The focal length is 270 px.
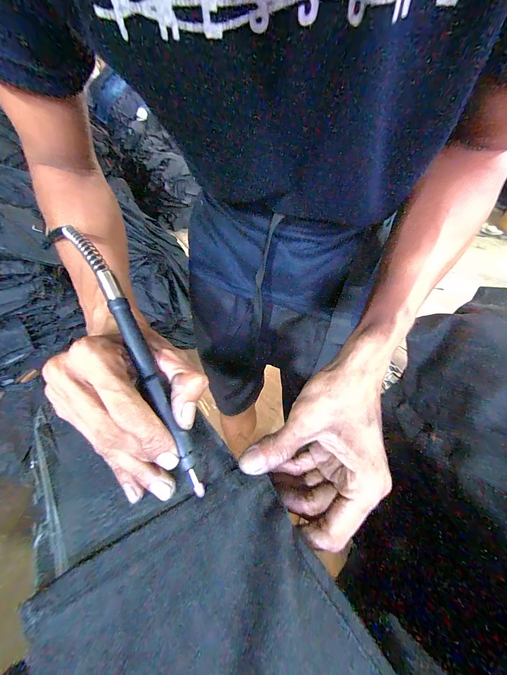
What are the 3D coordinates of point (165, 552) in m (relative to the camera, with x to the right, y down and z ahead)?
(-0.053, 0.131, 0.163)

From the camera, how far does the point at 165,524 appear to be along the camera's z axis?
172 millimetres

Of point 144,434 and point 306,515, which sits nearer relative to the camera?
point 144,434

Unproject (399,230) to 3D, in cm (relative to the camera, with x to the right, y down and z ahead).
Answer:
(13.8, -10.1, 25.3)

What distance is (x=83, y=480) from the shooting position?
19.4 cm

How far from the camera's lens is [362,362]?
0.678ft

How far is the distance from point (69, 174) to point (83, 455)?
0.292 meters

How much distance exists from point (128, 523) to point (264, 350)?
1.032 ft

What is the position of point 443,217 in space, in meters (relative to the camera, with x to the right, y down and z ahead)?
(0.165, -0.104, 0.233)

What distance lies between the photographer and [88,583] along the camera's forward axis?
151 millimetres

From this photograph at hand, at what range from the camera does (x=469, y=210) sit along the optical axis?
0.240 metres

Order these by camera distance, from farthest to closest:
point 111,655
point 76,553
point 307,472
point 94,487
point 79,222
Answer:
point 79,222 → point 307,472 → point 94,487 → point 76,553 → point 111,655

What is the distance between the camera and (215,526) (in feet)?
0.568

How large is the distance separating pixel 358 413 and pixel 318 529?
0.081m

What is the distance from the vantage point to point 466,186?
0.769ft

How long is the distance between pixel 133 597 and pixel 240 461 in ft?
0.306

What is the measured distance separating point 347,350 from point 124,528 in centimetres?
20.1

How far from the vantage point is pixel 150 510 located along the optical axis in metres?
0.180

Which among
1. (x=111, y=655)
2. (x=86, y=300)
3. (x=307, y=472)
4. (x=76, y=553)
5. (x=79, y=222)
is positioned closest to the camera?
(x=111, y=655)

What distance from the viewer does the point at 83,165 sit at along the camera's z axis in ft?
1.001

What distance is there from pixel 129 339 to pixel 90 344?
0.089ft

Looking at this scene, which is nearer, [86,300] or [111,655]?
[111,655]
